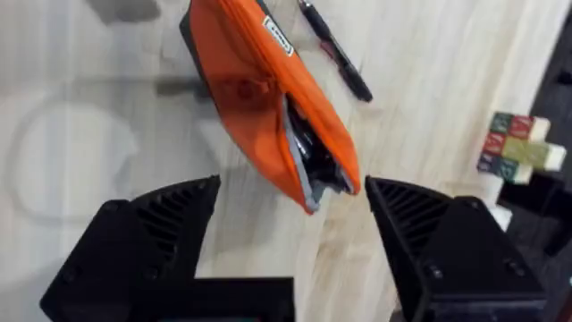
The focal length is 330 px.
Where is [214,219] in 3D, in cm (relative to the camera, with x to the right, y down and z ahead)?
(-8.4, 7.0, 36.4)

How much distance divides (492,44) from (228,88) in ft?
1.222

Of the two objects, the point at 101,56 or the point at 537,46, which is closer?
the point at 101,56

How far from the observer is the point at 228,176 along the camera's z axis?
0.355 meters

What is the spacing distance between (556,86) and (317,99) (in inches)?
83.92

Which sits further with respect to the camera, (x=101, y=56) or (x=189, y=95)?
(x=189, y=95)

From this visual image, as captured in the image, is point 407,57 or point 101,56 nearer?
point 101,56

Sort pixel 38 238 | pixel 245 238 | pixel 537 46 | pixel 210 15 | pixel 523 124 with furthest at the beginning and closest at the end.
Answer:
1. pixel 537 46
2. pixel 523 124
3. pixel 245 238
4. pixel 38 238
5. pixel 210 15

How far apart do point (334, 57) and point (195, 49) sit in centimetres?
14.6

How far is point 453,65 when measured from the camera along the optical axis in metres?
0.423

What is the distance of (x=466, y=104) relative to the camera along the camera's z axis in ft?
1.479

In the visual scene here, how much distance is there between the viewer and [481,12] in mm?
414

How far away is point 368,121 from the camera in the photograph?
40.0 centimetres

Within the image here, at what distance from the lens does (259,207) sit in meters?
0.380

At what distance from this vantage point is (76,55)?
0.274 m

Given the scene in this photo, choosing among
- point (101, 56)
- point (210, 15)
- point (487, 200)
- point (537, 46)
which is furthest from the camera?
point (487, 200)

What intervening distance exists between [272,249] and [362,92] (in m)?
0.217

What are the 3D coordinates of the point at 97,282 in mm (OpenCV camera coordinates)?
(-64, 42, 108)

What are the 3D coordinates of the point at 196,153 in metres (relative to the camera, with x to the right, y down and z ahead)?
(-0.096, -0.003, 0.335)

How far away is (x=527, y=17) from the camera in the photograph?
44.5 centimetres

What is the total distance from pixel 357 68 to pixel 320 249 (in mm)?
233

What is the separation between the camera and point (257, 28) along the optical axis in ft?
0.788

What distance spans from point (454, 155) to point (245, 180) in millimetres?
307
